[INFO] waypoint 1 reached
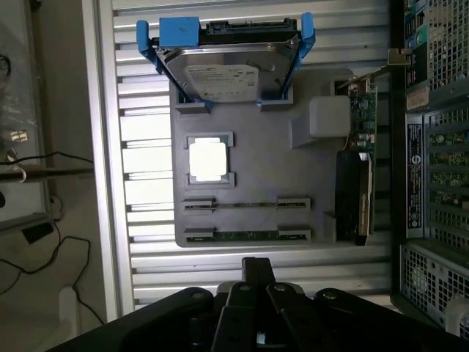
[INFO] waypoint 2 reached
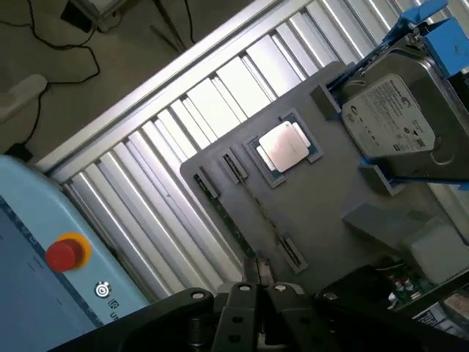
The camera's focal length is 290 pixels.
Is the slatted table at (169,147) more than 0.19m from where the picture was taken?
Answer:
yes
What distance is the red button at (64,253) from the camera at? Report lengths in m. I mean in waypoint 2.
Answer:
That's 0.264m.
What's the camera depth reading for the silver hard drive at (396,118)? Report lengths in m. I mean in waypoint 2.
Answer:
The camera is 0.212m from the silver hard drive at (396,118).
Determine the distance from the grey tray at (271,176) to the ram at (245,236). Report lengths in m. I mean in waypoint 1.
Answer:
Straight line: 0.077m.
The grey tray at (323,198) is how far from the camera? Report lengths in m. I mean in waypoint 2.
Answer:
About 0.309m.
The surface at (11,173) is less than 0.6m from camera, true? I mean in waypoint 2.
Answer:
yes
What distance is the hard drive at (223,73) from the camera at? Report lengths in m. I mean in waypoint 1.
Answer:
That's 0.240m.
